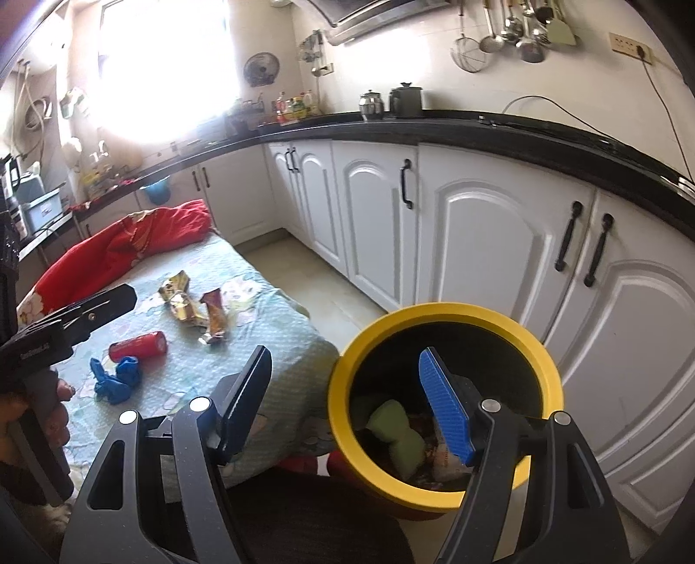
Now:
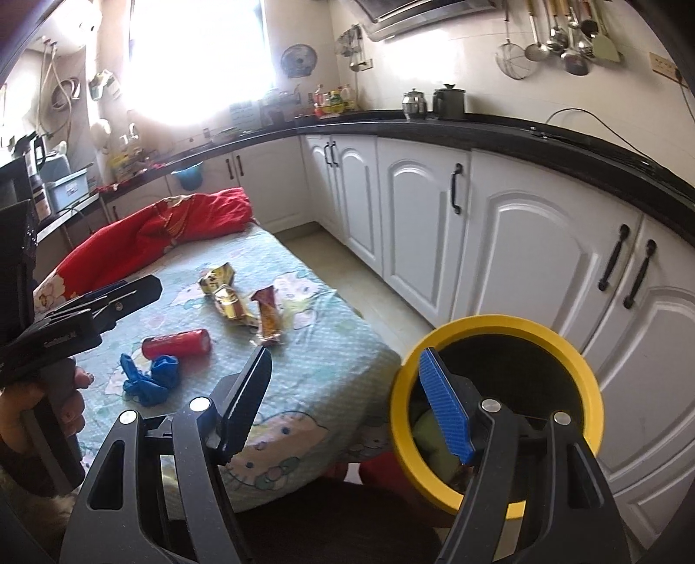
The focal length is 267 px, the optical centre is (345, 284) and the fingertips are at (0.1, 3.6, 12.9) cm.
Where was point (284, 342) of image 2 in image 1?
[228, 338]
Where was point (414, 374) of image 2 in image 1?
[354, 365]
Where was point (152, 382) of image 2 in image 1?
[117, 381]
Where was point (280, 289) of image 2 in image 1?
[229, 291]
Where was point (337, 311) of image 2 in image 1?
[275, 307]
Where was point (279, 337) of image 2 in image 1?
[223, 334]
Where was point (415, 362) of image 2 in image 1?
[356, 354]
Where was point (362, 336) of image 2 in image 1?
[296, 329]
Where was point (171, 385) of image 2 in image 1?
[133, 383]
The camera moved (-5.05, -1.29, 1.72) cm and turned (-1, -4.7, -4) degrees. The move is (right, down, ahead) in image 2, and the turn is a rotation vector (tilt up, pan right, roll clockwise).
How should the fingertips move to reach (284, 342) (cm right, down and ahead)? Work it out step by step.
Match in image 1: (228, 338)
Lens distortion: too large to triangulate
Depth ~ 28.1 cm
Right of the camera ~ -6.6 cm
Down from the camera ~ 6.2 cm
Offset = (right, down, depth) - fingertips = (-6.6, 6.2, 28.1) - (0.1, 3.6, 12.9) = (-6.7, 2.6, 15.2) cm
Would the fingertips close on that exact spot? no
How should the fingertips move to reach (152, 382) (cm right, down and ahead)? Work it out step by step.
Match in image 1: (117, 381)
Lens distortion: too large to triangulate
Depth ~ 21.2 cm
Right of the camera ~ -20.2 cm
Down from the camera ~ 10.2 cm
Offset = (right, down, depth) - fingertips = (-20.2, 10.2, 21.2) - (0.1, 3.6, 12.9) = (-20.3, 6.6, 8.3) cm
Would the fingertips close on that exact spot? no
